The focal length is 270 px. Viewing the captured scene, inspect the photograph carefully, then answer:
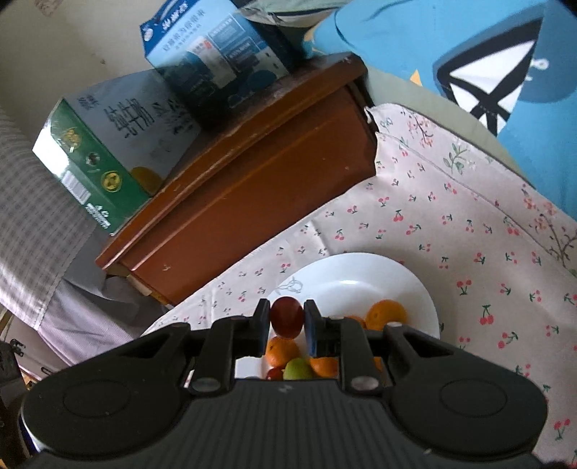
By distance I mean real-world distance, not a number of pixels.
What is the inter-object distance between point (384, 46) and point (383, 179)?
18.6 cm

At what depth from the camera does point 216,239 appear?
39.1cm

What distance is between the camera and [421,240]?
253 millimetres

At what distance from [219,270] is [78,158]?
28.2cm

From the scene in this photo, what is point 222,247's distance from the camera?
40.2 cm

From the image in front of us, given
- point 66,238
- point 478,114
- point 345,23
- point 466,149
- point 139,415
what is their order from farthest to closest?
point 66,238
point 345,23
point 466,149
point 478,114
point 139,415

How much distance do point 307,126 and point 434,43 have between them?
0.665 feet

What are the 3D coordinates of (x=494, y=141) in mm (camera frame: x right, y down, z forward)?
(138, -66, 127)

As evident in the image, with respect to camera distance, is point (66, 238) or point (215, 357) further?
point (66, 238)

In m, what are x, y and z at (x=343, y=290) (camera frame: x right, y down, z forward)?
(0.060, 0.050, 0.267)

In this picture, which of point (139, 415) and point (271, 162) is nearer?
point (139, 415)

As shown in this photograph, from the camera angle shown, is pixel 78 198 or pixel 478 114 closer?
pixel 478 114

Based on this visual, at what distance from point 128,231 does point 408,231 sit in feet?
1.198

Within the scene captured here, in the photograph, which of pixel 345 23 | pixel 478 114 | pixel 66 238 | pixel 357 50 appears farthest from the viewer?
pixel 66 238

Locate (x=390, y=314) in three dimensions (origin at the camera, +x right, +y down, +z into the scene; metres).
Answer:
(0.082, 0.055, 0.191)

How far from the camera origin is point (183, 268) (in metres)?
0.414

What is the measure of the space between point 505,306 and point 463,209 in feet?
0.328

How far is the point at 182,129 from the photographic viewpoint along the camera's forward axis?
47.2cm

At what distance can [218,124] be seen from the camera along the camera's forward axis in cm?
43.9

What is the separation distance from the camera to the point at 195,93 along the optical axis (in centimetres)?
48.4

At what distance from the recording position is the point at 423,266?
0.234 meters

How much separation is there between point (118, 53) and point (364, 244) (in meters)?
0.764

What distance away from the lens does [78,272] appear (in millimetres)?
503
